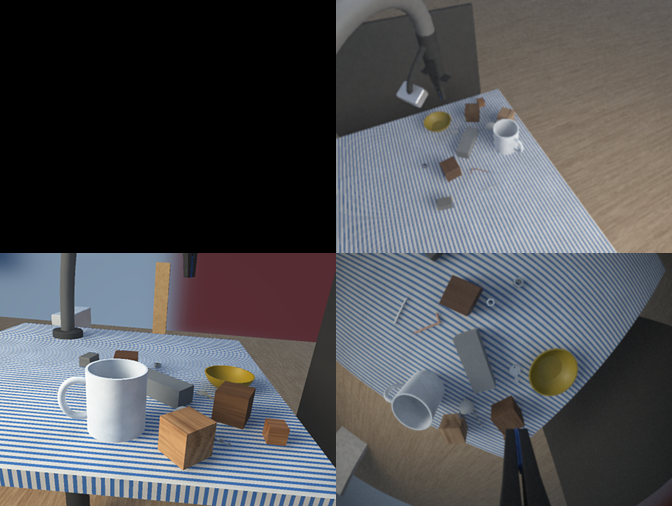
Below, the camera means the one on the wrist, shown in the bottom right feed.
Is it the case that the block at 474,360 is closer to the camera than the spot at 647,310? Yep.
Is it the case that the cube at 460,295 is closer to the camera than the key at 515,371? Yep.
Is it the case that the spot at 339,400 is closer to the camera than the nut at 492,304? Nope.
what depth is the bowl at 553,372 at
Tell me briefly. Estimated at 329 mm.
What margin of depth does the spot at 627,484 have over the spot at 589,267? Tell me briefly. Estimated 77 mm.
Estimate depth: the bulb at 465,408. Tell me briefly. About 327 mm.
